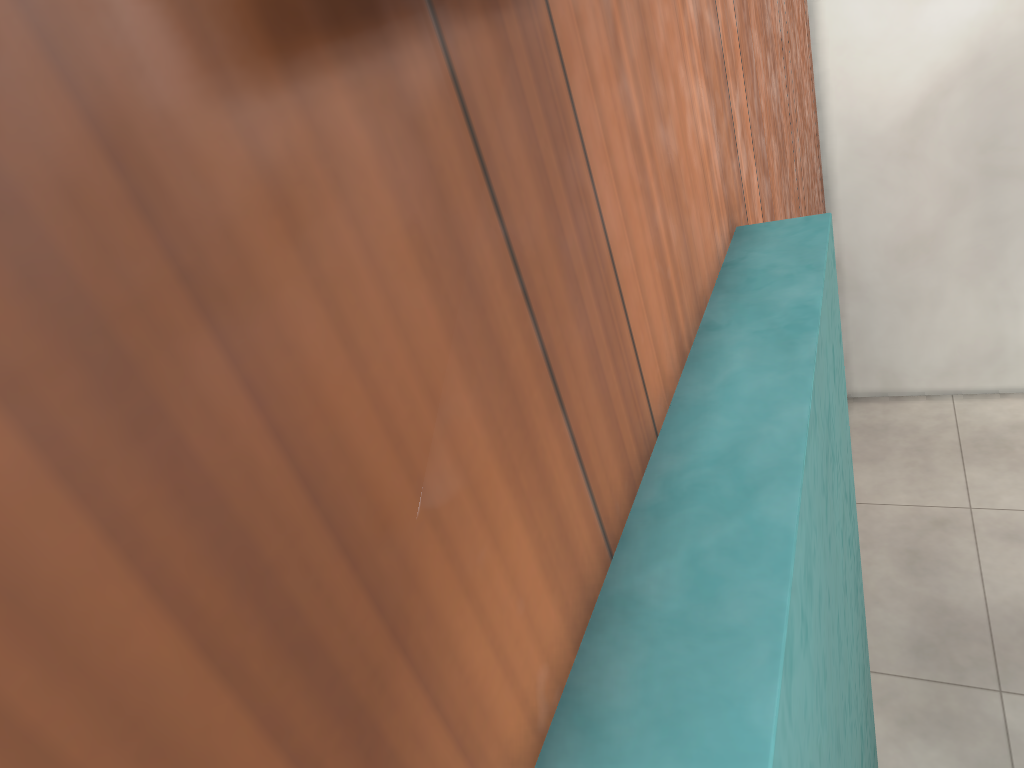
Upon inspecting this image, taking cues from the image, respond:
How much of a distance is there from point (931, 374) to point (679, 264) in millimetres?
2204

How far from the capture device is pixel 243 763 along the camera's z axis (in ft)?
0.62

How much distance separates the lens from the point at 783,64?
53.53 inches

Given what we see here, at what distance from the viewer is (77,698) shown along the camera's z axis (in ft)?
0.50

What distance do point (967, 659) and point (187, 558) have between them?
193.9 centimetres

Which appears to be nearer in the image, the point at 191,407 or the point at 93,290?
the point at 93,290

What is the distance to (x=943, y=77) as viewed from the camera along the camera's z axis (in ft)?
6.18

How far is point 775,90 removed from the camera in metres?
1.24

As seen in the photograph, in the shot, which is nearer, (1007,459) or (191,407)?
(191,407)

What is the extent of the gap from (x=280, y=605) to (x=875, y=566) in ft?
6.75

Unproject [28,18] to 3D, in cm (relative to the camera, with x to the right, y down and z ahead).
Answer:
(-10.8, -8.1, 14.9)

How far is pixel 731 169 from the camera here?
0.84m

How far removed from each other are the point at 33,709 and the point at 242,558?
0.190ft

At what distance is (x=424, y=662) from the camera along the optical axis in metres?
0.26

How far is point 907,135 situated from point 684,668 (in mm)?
2157

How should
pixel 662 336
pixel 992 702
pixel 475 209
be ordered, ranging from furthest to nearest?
pixel 992 702 → pixel 662 336 → pixel 475 209

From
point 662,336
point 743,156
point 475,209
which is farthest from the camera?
point 743,156

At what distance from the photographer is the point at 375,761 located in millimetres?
237

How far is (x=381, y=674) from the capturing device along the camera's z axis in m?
0.24

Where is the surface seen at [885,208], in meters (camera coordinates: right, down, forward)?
(1.186, -0.557, 2.129)

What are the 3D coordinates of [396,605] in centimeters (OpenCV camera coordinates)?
(-4.3, 8.3, 25.0)

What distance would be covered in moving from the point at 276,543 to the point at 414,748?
0.362ft

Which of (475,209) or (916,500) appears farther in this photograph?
(916,500)
